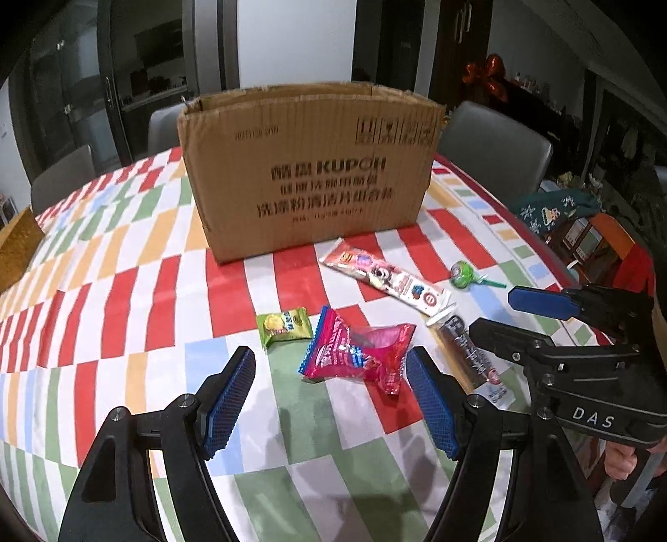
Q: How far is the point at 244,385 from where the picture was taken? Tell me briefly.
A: 0.100 m, roughly.
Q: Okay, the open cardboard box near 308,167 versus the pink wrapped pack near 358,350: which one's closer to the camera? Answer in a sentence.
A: The pink wrapped pack is nearer the lens.
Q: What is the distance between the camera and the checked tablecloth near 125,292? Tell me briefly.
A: Looks like 0.218 m.
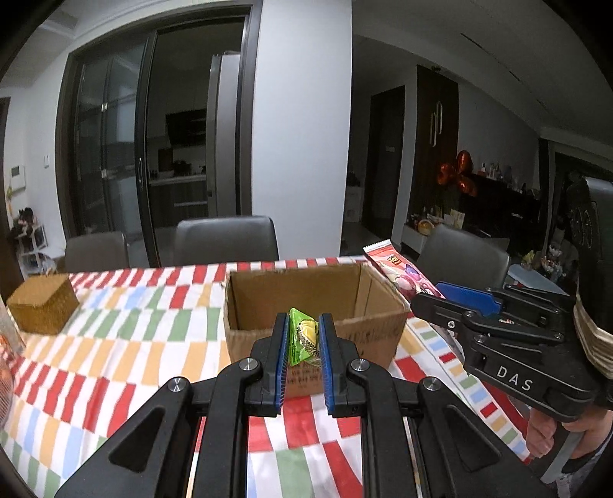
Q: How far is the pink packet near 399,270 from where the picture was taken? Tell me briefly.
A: 0.164 m, roughly.
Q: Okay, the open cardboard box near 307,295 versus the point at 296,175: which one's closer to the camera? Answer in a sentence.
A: The open cardboard box near 307,295 is nearer the lens.
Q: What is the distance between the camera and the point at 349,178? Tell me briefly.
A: Looks like 3.576 m.
